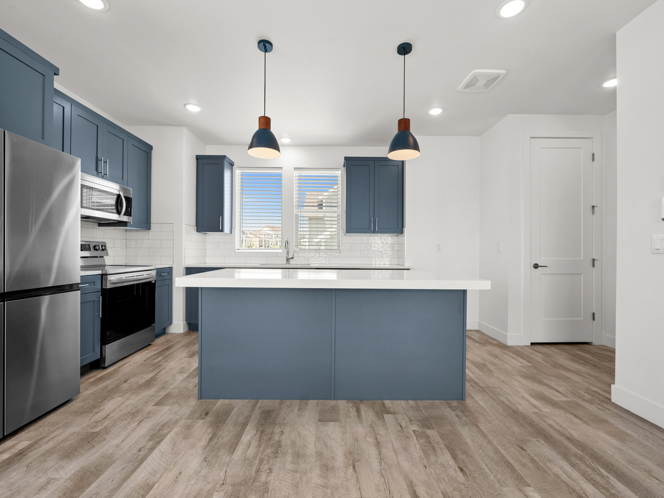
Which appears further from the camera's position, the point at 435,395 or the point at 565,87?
the point at 565,87

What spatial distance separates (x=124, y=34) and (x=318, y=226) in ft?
10.9

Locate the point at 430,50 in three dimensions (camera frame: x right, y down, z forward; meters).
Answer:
(0.81, -1.63, 2.68)

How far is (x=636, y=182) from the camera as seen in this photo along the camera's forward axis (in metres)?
2.27

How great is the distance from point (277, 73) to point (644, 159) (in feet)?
9.65

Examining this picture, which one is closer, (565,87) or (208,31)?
(208,31)

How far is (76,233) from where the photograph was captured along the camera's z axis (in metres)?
2.32

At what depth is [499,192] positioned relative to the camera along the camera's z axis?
422cm

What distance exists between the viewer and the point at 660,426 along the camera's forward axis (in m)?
2.05

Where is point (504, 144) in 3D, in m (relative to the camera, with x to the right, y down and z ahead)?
(2.16, -1.31, 4.10)

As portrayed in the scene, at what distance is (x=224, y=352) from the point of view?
2.39 meters

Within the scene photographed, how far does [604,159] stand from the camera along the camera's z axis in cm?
395

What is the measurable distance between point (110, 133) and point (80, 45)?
3.55 feet

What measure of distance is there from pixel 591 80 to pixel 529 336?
2.81 meters

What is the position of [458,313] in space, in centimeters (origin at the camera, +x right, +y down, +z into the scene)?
(93, 48, 240)

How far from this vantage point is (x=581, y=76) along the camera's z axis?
10.1 feet

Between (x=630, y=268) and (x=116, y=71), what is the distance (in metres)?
4.54

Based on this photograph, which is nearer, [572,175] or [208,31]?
[208,31]

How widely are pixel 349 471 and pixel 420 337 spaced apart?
3.48 feet

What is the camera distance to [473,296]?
4.81m

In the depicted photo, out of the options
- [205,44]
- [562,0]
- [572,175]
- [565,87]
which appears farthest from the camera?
[572,175]

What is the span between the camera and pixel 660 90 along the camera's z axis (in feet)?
6.85

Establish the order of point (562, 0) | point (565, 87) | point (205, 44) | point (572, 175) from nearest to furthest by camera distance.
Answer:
point (562, 0)
point (205, 44)
point (565, 87)
point (572, 175)
